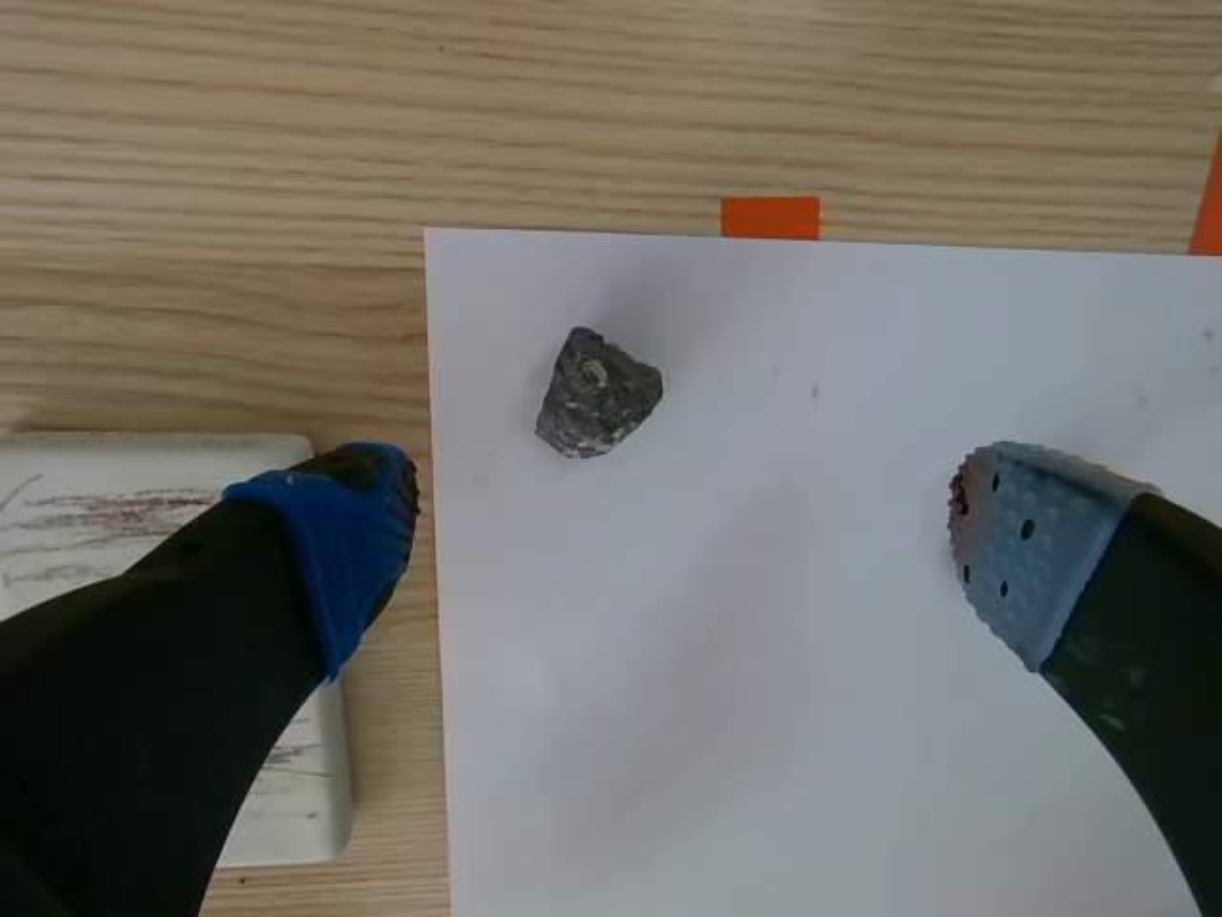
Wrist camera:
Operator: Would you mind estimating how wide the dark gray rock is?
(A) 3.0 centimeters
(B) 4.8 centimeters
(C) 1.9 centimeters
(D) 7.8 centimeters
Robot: (C) 1.9 centimeters
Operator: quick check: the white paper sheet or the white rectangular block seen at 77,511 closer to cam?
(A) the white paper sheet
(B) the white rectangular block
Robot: (B) the white rectangular block
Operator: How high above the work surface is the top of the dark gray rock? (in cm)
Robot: 2.1 centimeters
